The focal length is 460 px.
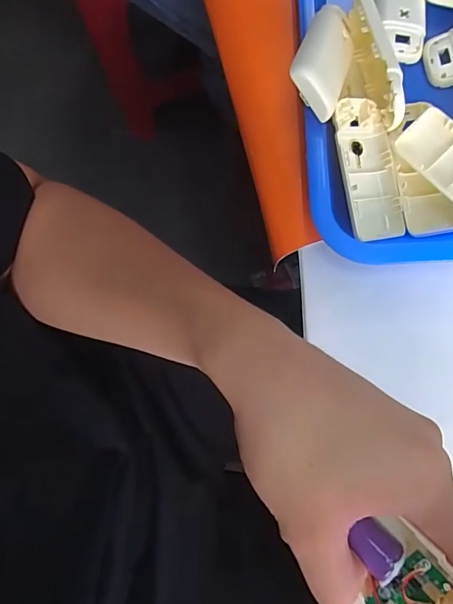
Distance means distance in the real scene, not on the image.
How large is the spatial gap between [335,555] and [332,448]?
0.048 m

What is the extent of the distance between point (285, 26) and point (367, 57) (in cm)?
13.0

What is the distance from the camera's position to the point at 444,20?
0.349 meters

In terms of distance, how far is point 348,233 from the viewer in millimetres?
315

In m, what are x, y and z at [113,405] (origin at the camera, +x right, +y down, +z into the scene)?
(-0.092, 0.087, 0.407)

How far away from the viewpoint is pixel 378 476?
0.177 metres

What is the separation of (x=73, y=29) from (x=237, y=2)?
0.847 metres

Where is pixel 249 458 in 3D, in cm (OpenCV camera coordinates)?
(1.2, 6.8, 20.3)

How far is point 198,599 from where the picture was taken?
0.470m

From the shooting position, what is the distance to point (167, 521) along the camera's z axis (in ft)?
1.420

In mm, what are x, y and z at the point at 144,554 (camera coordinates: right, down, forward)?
(-66, 214, 407)

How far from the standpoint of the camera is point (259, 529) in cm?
50.1

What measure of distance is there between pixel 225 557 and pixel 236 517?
0.039 metres

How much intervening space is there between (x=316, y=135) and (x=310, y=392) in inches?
8.35

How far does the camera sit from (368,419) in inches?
7.58

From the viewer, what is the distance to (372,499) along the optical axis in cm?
17.8

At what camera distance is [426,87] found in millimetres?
352
